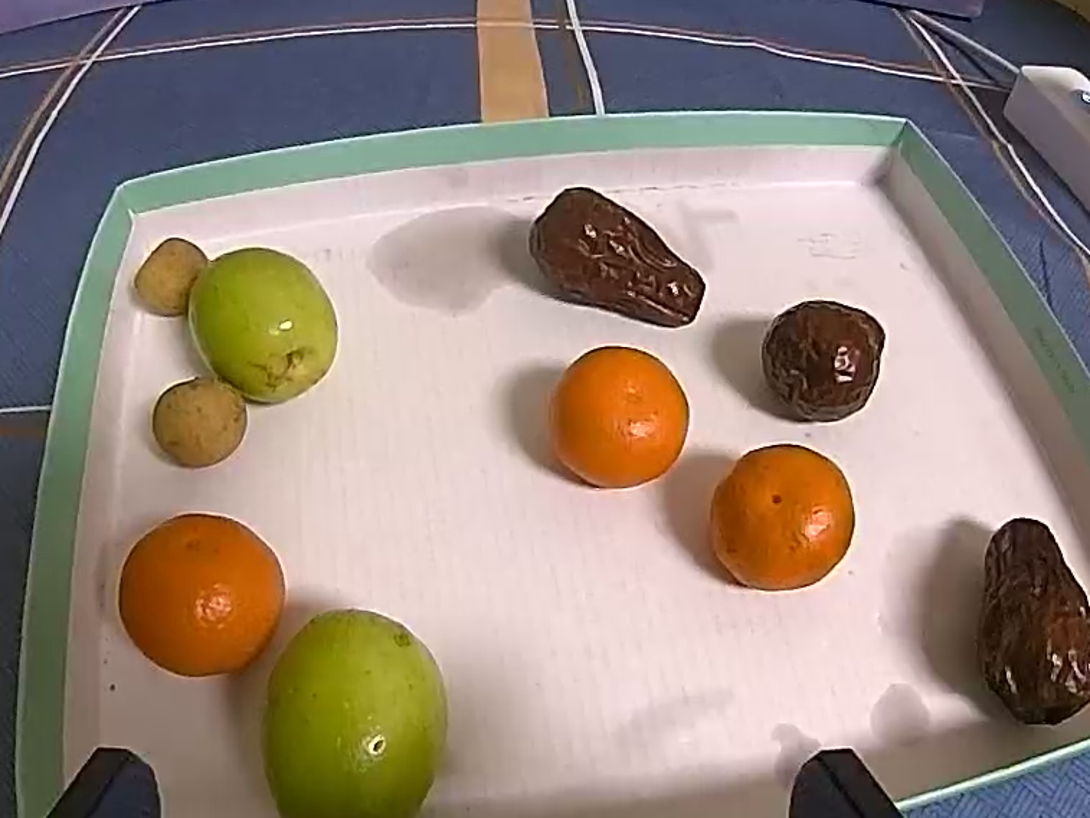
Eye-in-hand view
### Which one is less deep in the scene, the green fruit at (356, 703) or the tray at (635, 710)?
green fruit

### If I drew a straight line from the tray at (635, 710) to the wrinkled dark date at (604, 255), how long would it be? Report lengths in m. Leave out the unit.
0.126

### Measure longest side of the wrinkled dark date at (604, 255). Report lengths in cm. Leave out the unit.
5.4

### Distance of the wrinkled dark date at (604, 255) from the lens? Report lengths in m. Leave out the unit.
0.240

